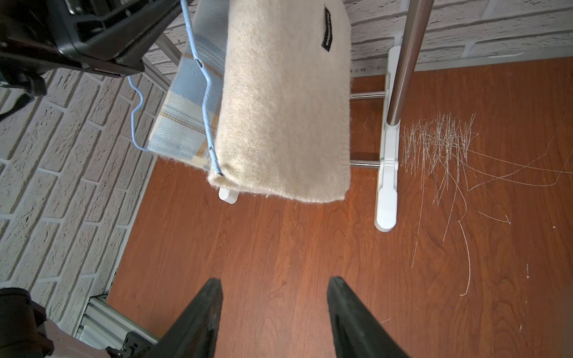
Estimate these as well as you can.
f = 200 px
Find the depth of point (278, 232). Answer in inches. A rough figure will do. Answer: 19 inches
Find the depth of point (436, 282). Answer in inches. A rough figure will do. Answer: 14 inches
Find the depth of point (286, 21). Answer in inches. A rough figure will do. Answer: 7 inches
